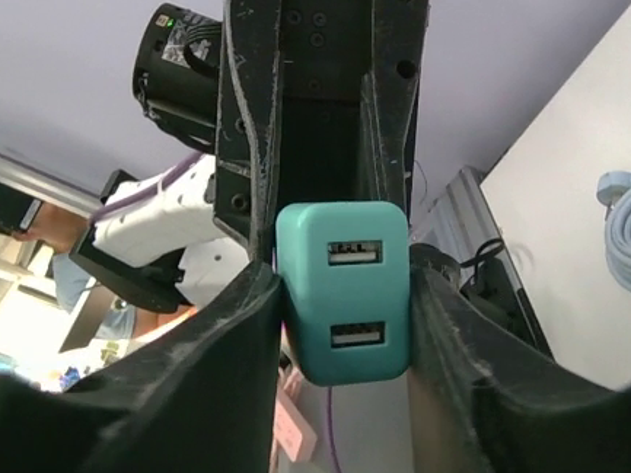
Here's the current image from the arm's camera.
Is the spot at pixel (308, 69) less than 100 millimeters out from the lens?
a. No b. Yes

a

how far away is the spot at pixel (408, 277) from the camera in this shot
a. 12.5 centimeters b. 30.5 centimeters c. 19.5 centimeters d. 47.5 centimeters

a

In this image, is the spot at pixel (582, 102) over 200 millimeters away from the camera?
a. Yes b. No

a

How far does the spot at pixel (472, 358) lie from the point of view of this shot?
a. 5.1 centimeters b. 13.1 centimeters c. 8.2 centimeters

c

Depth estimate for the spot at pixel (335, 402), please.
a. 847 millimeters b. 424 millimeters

a

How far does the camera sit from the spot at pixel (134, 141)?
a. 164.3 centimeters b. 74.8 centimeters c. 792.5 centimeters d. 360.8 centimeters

b

